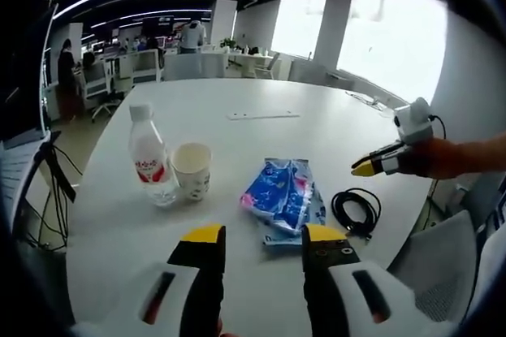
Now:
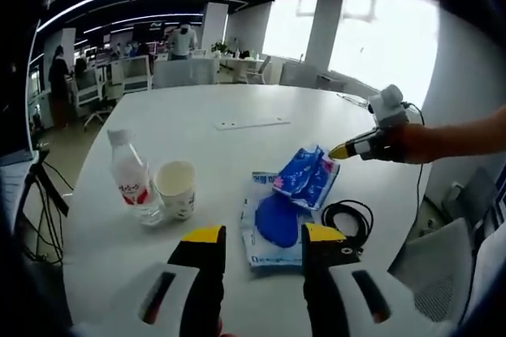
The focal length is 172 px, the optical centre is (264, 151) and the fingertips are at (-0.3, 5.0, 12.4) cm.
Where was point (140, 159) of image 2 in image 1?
[159, 136]
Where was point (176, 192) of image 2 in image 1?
[194, 170]
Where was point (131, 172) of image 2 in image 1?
[149, 149]
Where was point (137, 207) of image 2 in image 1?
[152, 186]
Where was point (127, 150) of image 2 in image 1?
[148, 127]
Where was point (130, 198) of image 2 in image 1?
[145, 175]
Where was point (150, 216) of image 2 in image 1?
[164, 196]
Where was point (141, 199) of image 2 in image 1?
[157, 177]
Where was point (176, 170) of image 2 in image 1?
[194, 149]
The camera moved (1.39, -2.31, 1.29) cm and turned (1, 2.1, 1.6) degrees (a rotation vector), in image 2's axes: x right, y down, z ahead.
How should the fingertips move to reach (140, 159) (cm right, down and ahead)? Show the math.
Match in image 1: (159, 136)
Lens distortion: too large to triangulate
Depth: about 18.0 cm
Right of the camera: about -16.1 cm
Down from the camera: about 1.0 cm
From the fingertips = (right, down, depth) - fingertips = (-16.1, 1.0, 18.0) - (-0.3, 5.0, 12.4) = (-15.8, -4.0, 5.6) cm
Is that point where the fingertips would close? no
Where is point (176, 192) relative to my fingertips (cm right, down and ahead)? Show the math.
Match in image 1: (194, 170)
Lens distortion: too large to triangulate
Depth: about 22.9 cm
Right of the camera: about -13.2 cm
Down from the camera: about 6.2 cm
From the fingertips = (right, down, depth) - fingertips = (-13.2, 6.2, 22.9) - (-0.3, 5.0, 12.4) = (-12.9, 1.2, 10.5) cm
Is that point where the fingertips would close? no
